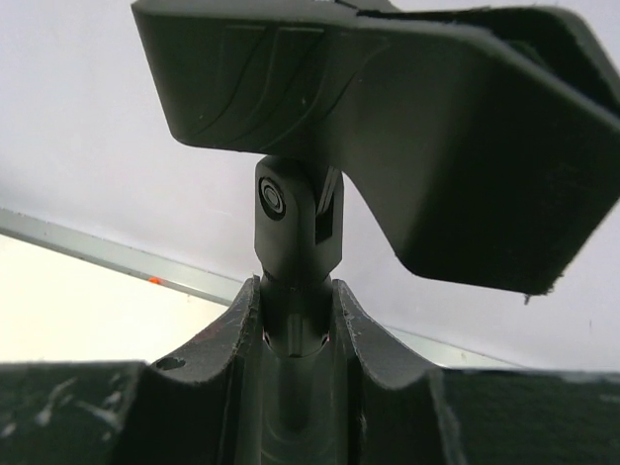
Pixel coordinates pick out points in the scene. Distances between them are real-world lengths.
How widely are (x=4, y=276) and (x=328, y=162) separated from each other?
1.214 ft

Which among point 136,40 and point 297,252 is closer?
point 297,252

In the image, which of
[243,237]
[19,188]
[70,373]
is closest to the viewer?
[70,373]

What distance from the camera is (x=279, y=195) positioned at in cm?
9.7

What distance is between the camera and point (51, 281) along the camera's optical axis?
33.2 centimetres

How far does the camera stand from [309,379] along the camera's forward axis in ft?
0.46

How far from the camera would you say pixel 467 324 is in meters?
0.31

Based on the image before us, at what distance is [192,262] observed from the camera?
361mm

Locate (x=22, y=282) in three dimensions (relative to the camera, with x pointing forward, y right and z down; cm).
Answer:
(33.0, -24.8, 4.3)

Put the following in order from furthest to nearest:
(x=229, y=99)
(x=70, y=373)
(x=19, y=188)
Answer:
(x=19, y=188) > (x=229, y=99) > (x=70, y=373)

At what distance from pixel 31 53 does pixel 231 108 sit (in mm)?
254

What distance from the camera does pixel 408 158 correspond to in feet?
0.22

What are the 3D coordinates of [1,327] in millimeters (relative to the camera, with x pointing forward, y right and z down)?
(302, -243, 75)

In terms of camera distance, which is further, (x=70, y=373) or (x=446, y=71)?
(x=446, y=71)

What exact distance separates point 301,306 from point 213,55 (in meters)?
0.07

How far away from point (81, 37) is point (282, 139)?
217 mm

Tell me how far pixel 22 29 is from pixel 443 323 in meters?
0.36

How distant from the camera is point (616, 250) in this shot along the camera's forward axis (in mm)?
219

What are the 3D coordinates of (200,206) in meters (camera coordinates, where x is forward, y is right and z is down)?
(0.306, -0.087, -0.021)

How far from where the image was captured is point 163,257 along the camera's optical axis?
366 millimetres

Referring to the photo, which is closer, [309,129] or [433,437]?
[433,437]

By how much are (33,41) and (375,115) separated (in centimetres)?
27.2

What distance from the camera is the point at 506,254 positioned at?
6.4cm
